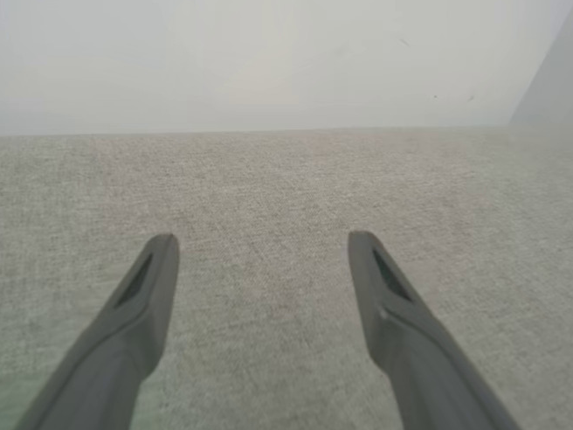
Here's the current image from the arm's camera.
Out of the surface at [42, 227] and the surface at [190, 116], which one is the farther away? Answer in JSON.
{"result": "surface at [190, 116]"}
In three-dimensional space, how far apart are the surface at [190, 116] and the surface at [465, 6] (cm)? Answer in JSON.
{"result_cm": 31.9}
Next: depth of the surface at [465, 6] minus depth of the surface at [228, 264]. Measure in cm. Answer in JSON.
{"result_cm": 30.0}
what depth is the surface at [269, 27] at
Measure in cm. Answer in JSON.
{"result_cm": 38.0}
Checking: how far is the surface at [569, 398] from my camera right now (cm)? Answer in JSON.
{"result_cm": 13.2}
Need depth of the surface at [225, 40] from the camera. Measure in cm. Answer in JSON.
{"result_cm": 37.1}
